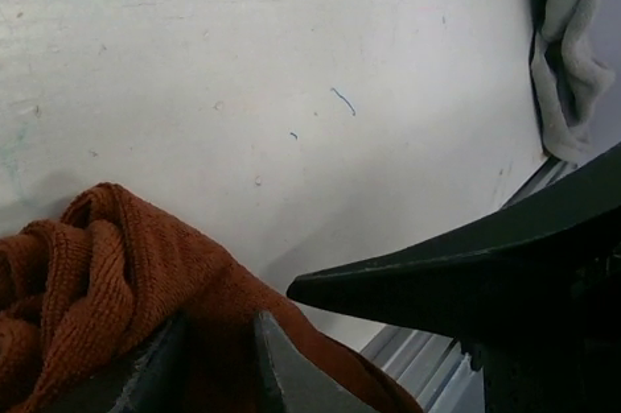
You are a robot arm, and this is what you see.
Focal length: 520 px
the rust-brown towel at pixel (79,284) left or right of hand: Left.
